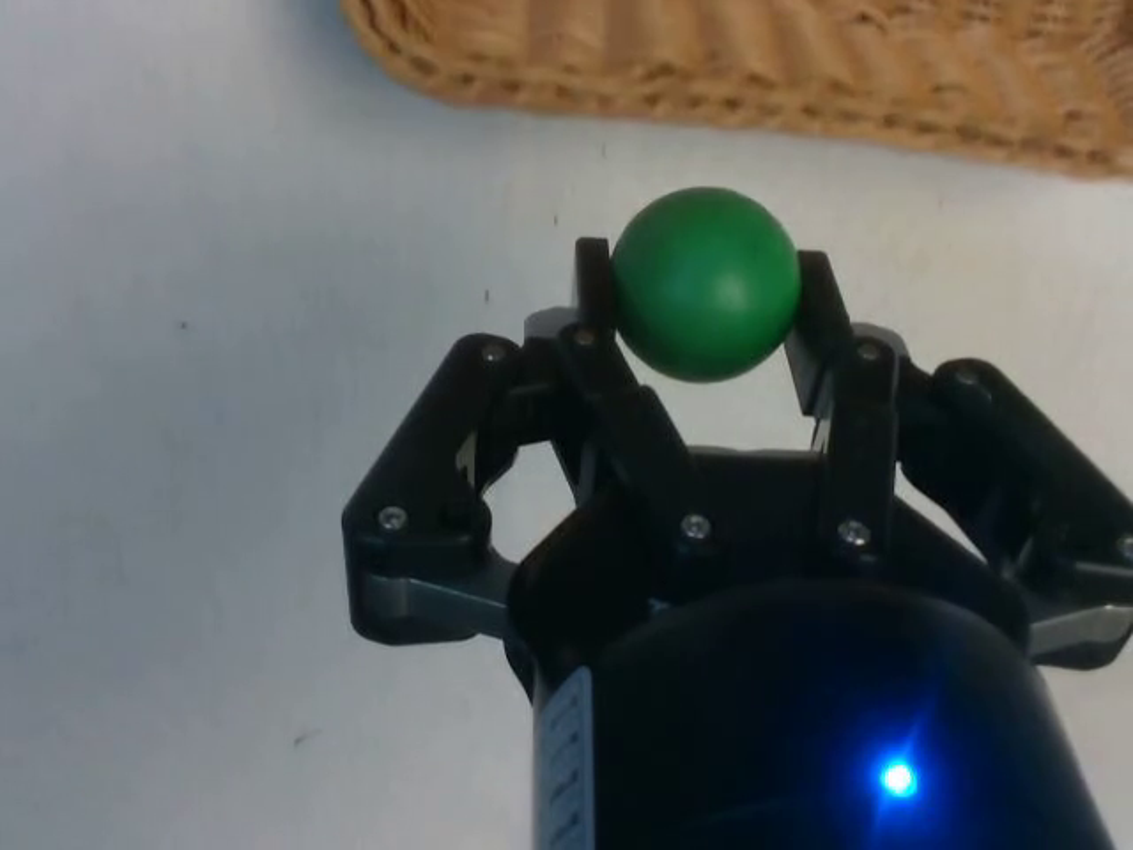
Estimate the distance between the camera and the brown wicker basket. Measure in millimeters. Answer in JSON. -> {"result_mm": 368}
